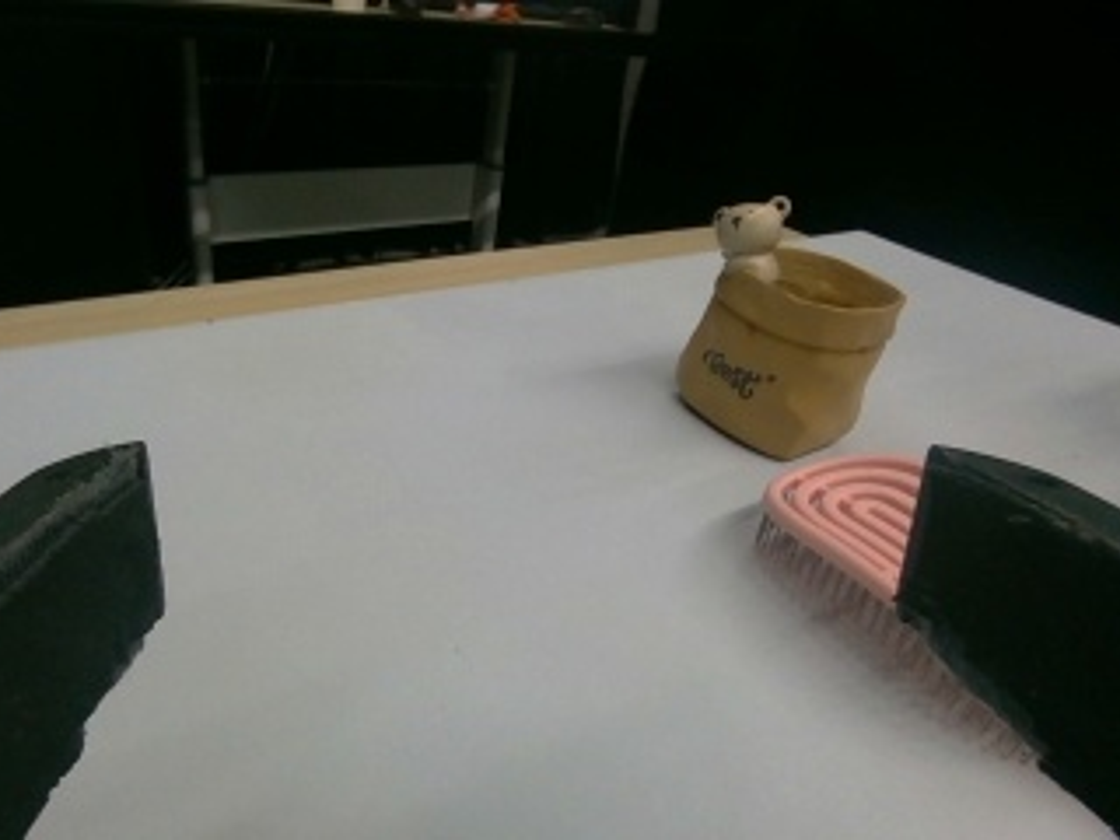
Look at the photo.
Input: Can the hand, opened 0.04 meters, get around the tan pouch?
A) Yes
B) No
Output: B
